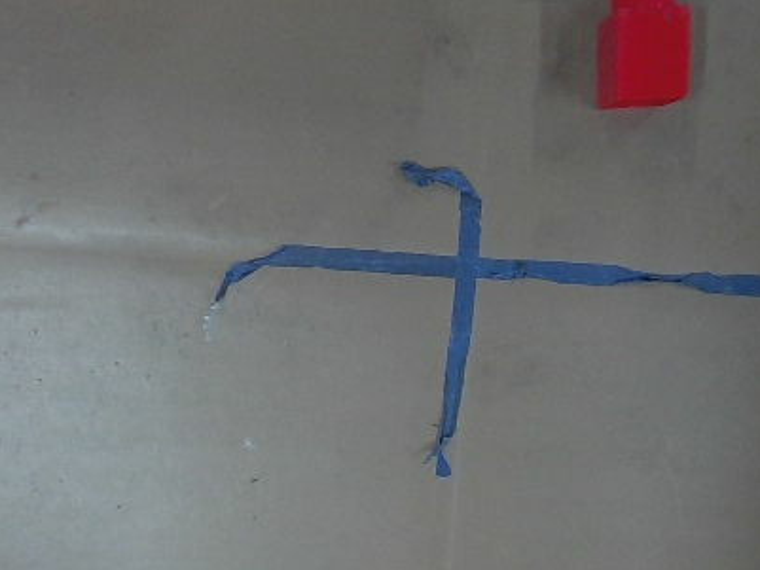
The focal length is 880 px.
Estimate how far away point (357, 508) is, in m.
0.439
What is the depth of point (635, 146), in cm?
40.7
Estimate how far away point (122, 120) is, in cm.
40.2
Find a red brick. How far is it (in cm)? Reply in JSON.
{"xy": [641, 36], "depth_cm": 37.0}
